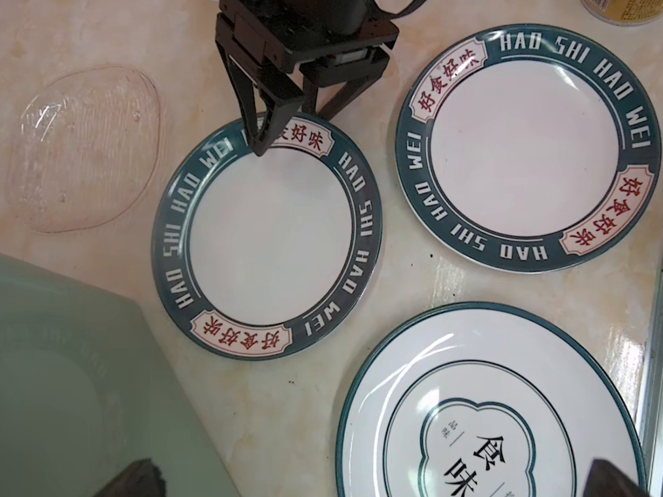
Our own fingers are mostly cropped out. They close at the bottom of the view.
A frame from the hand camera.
Prompt: With respect to the gripper, is the lettered plate @ column 482, row 413 located on the left or on the right?
Response: Right.

Prompt: Moving forward 100mm along where it's aimed, does the hand stay short of the lettered plate @ column 482, row 413? True or false?
Response: True.

